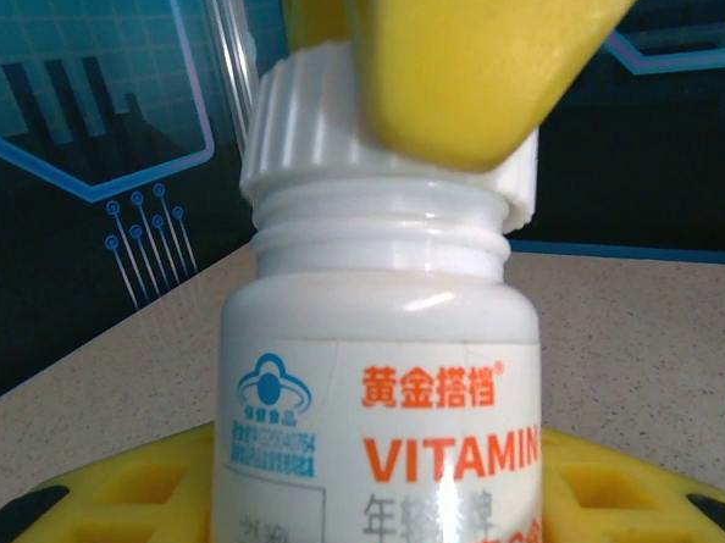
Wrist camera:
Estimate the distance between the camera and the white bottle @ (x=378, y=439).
1.9 in
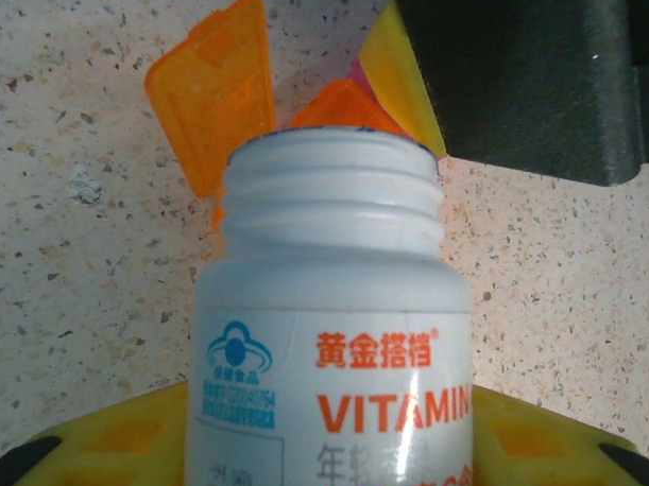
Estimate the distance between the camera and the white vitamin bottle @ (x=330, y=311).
1.9 in
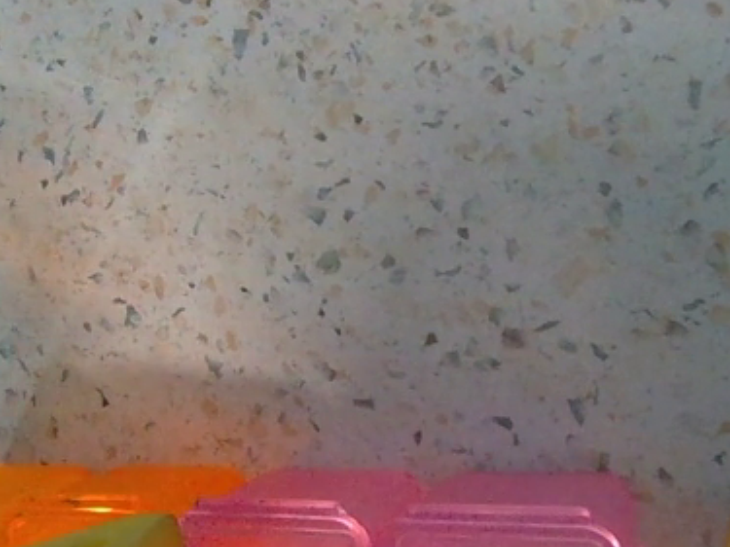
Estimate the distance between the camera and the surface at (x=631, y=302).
3.8 in
